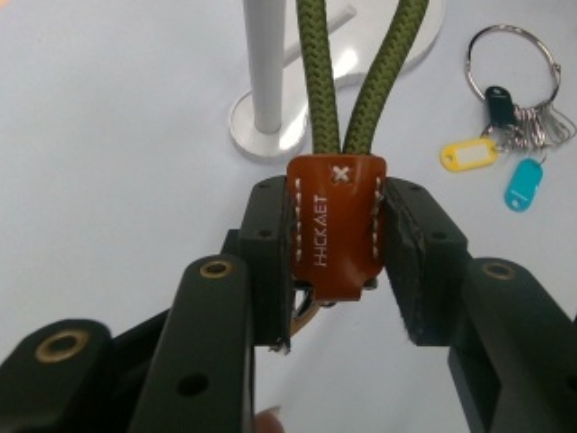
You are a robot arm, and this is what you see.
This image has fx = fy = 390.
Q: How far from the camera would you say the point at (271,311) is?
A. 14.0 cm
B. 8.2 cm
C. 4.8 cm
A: B
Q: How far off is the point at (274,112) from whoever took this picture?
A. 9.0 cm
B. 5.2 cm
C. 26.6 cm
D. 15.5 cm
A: C
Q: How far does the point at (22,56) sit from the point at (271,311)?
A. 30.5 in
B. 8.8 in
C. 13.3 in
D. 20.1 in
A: C
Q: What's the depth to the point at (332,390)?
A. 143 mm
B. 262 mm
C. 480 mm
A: B
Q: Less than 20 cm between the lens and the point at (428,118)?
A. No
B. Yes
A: A
